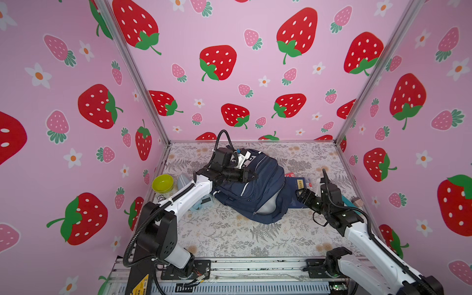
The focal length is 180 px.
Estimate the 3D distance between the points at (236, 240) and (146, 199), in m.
0.573
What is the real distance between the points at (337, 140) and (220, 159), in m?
0.965
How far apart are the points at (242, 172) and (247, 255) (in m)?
0.382
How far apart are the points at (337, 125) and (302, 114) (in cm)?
26.2
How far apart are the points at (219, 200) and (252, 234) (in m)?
0.227
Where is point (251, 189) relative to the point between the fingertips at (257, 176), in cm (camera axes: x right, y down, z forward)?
-2.5, 5.7, -0.9
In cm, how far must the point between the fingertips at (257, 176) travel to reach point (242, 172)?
10.6
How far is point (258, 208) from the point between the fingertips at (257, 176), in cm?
14.4
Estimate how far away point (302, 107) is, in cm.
108.4
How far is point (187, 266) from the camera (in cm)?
65.4
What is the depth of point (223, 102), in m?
1.062
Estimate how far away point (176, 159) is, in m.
1.147
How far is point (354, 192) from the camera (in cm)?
99.4
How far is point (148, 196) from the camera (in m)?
1.033
